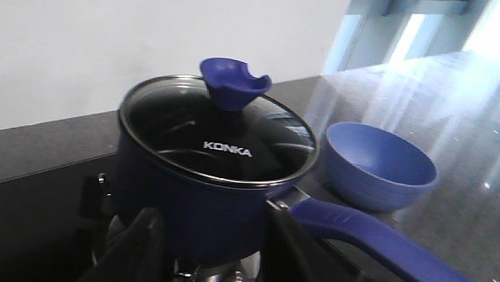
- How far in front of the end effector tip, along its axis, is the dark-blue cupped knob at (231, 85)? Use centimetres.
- 22.7 centimeters
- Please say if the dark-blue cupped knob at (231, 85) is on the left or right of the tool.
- right
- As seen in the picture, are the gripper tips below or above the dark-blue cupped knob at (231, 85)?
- below
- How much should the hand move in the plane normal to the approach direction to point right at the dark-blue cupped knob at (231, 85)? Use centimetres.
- right: 1.4 centimeters, down: 2.4 centimeters
